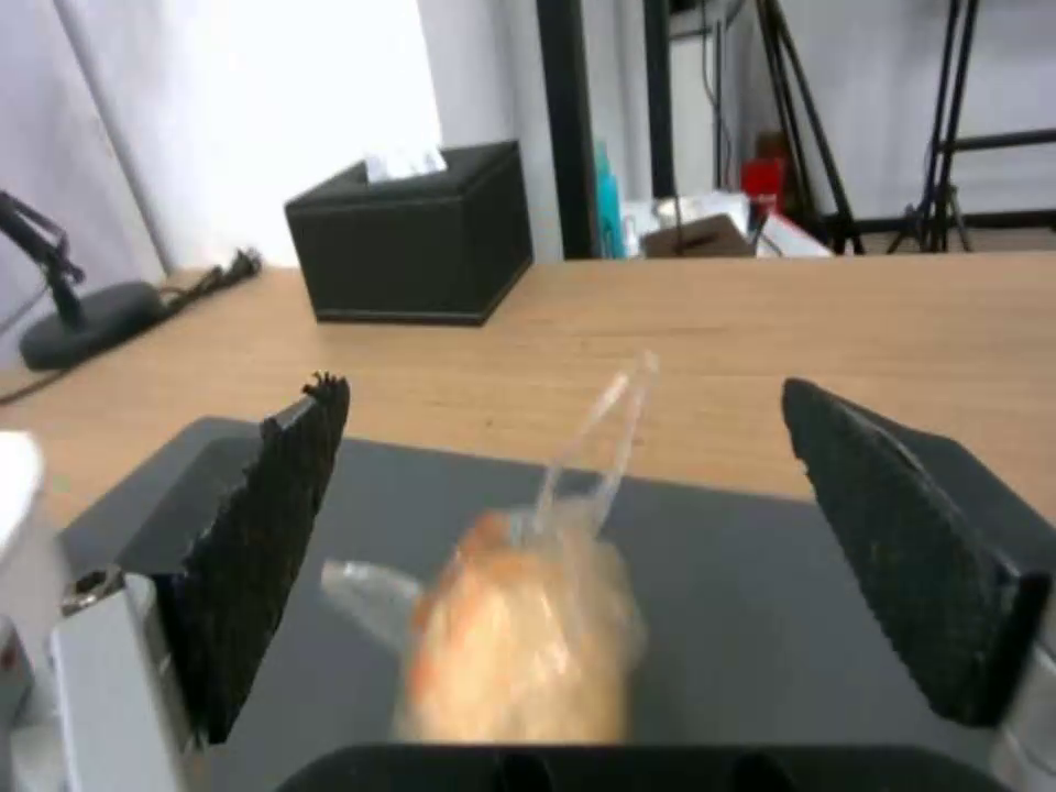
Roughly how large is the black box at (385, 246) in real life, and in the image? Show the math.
Real size ~ 22.7 cm
Opposite edges: (300, 258), (530, 227)
Size in pixels = sqrt((530 - 300)**2 + (258 - 227)**2) = 232 px
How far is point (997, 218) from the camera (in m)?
2.206
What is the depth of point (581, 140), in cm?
65.7
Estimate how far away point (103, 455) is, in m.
0.446
